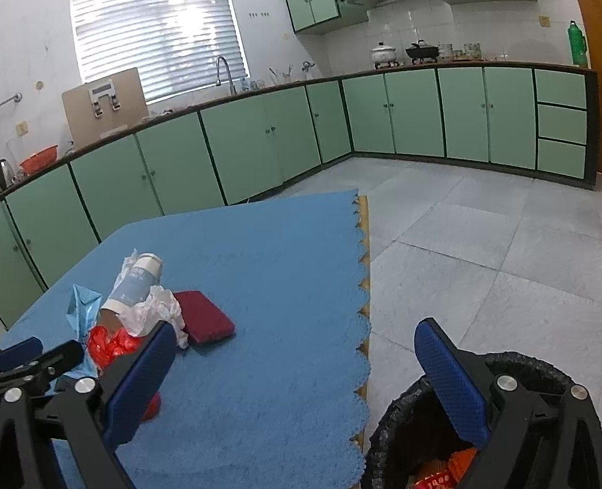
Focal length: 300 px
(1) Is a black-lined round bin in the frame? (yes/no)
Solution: yes
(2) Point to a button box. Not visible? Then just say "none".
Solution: none
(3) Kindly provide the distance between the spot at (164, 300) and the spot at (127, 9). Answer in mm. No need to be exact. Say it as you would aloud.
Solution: two thousand four hundred fifty-five millimetres
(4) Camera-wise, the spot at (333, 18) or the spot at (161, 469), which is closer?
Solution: the spot at (161, 469)
